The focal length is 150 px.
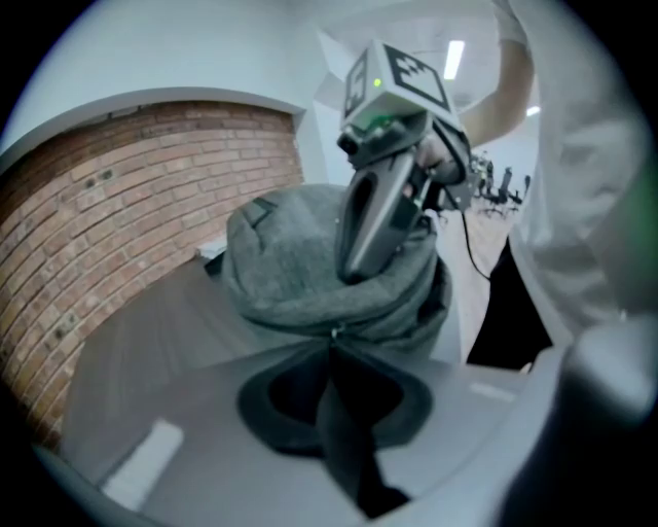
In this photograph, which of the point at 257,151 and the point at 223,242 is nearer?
the point at 223,242

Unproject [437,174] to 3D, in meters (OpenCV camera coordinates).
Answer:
(0.082, -0.068, 0.095)

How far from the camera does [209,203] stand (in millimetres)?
538

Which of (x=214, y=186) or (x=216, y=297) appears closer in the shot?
(x=216, y=297)

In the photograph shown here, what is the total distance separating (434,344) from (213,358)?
228 millimetres

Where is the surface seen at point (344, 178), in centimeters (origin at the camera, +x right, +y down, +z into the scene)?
(11.6, -65.6, 110.3)

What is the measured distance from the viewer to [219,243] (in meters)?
0.483

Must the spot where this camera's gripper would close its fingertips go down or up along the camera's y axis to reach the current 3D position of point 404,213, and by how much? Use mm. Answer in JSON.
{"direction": "up", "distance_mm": 86}

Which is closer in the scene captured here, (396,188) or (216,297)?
(396,188)

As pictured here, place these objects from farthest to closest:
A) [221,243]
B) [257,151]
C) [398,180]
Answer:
1. [257,151]
2. [221,243]
3. [398,180]

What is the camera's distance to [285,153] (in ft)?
2.733

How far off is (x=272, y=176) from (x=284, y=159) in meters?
0.160

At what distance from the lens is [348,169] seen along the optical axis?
1128 millimetres

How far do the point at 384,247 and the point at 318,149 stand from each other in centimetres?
106.3

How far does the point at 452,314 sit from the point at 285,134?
117.3cm

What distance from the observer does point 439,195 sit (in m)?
0.112

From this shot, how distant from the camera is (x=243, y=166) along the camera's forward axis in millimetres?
633

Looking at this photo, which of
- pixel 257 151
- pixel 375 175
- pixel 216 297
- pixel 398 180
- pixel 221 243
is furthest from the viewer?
pixel 257 151

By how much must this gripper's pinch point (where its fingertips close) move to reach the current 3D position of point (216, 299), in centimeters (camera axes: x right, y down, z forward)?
(-21.0, 1.0, 12.7)

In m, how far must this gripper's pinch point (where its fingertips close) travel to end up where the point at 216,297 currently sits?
0.250

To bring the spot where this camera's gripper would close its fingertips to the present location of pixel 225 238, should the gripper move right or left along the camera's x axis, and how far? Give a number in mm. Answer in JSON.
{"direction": "left", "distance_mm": 409}

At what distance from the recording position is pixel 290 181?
909 mm

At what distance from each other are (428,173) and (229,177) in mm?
803

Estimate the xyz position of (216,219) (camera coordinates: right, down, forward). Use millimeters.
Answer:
(-498, -193, 579)

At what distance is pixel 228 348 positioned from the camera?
0.147m

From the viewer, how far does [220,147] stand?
20.25 inches
